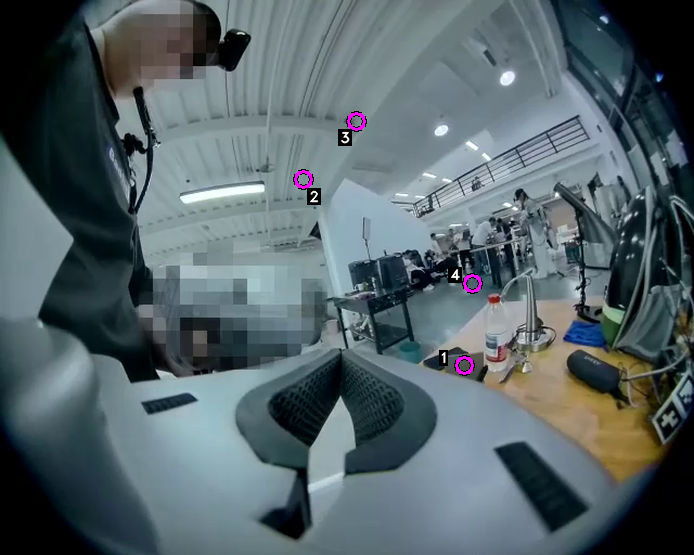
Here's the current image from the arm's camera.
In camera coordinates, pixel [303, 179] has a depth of 2.58m.
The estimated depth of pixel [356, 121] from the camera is 1.57m.
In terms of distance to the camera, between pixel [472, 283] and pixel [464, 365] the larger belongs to pixel [472, 283].
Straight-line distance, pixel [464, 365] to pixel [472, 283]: 3.79m.
